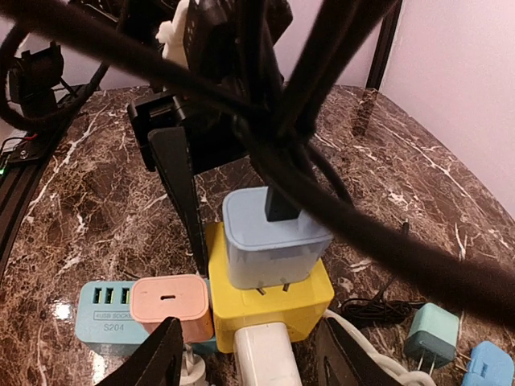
Operator: Pushed sideways the short way to the frame's border, which border does the teal power strip located at (106, 326) hit, right or left?
Robot: Left.
Operator: Tapping the yellow cube socket located at (299, 307) on its left side as the camera sees it: will that move the yellow cube socket located at (299, 307) away from the teal power strip located at (106, 326)?
Robot: Yes.
